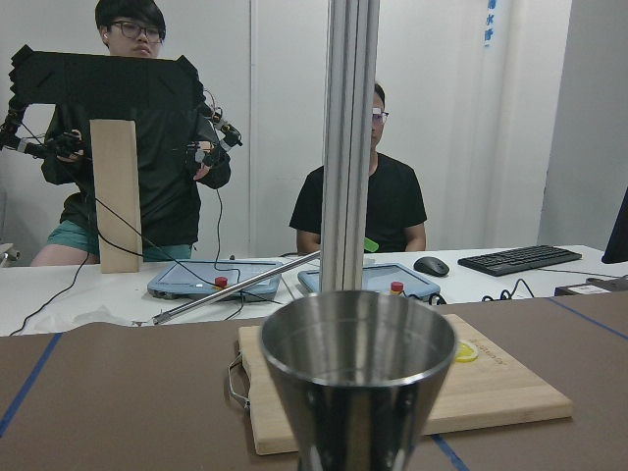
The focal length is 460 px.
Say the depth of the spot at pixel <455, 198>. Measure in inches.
115.3 inches
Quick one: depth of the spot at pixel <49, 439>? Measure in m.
0.415 meters
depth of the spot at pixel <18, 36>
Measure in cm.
209.3 centimeters
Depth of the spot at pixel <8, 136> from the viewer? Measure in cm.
123.0 centimeters
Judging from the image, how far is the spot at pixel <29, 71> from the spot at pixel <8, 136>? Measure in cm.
26.4 centimeters
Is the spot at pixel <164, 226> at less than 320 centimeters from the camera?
Yes
